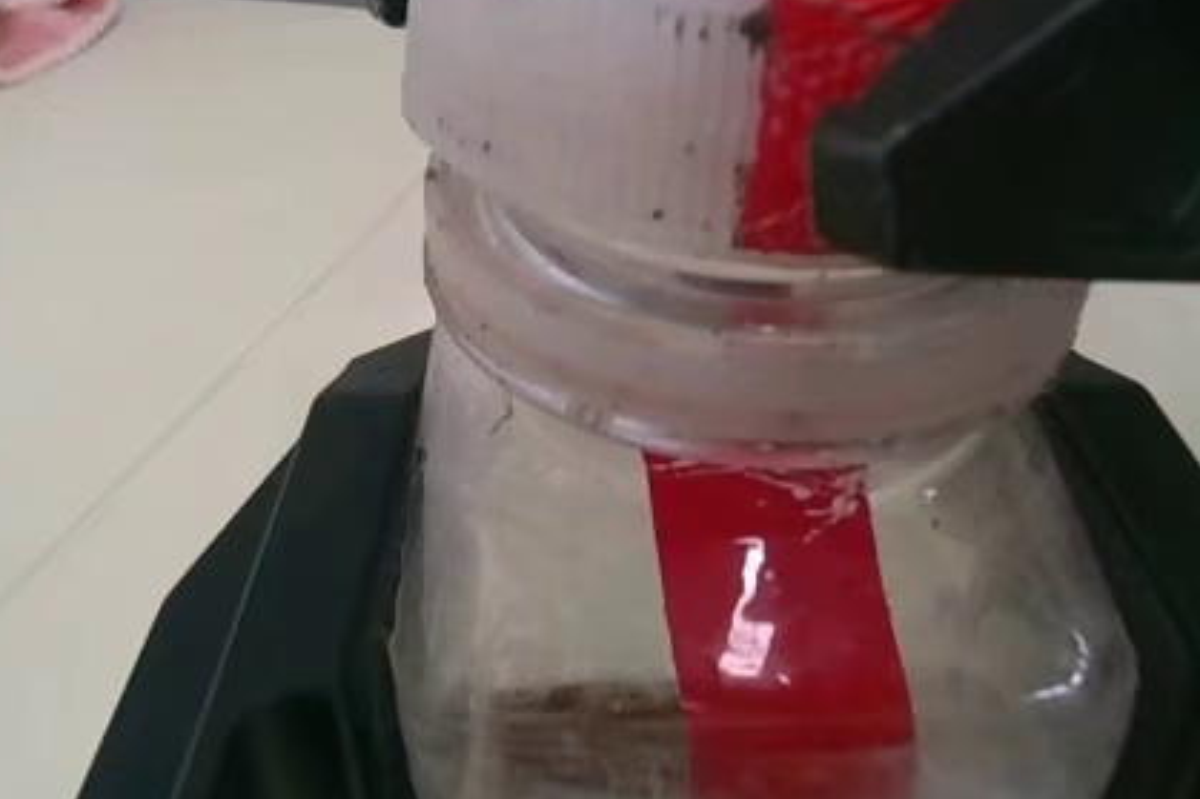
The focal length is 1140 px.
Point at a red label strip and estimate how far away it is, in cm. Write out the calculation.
Pixel: (751, 542)
Opposite edges: (687, 707), (906, 684)
Size in pixels = sqrt((906 - 687)^2 + (707 - 684)^2) = 220 px
Real size ≈ 1.1 cm
Distance from the camera = focal length * real size / size in pixels = 1140 * 1.1 / 220 = 5.7 cm
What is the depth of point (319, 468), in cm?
6.9
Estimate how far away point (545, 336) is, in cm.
6.0
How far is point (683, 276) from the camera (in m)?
0.06
